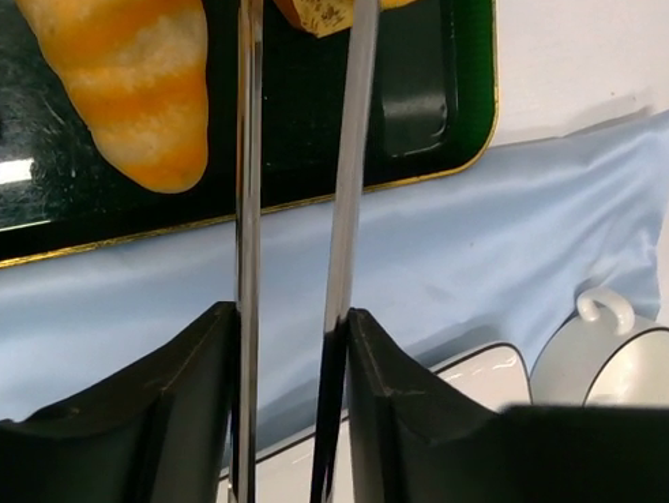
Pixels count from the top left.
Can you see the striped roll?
Yes.
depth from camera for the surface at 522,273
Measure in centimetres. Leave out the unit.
33
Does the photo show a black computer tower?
No.
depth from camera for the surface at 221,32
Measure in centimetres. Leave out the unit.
23
